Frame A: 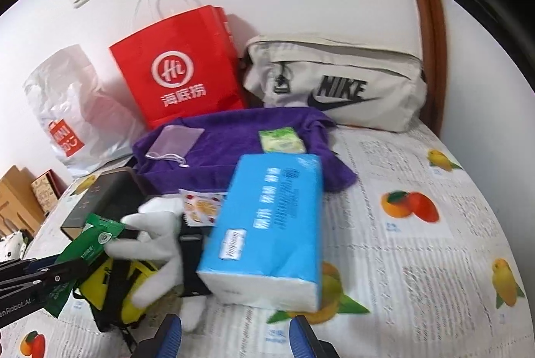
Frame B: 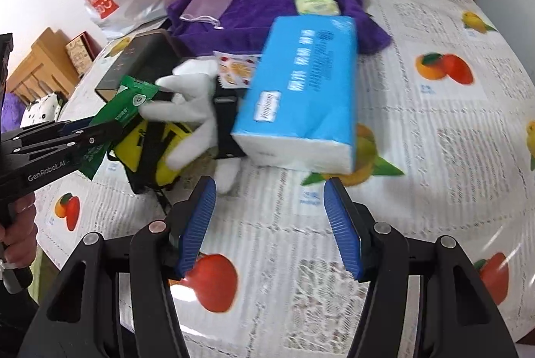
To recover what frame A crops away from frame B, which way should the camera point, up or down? down
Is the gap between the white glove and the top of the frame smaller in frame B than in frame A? yes
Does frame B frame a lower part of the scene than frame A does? yes
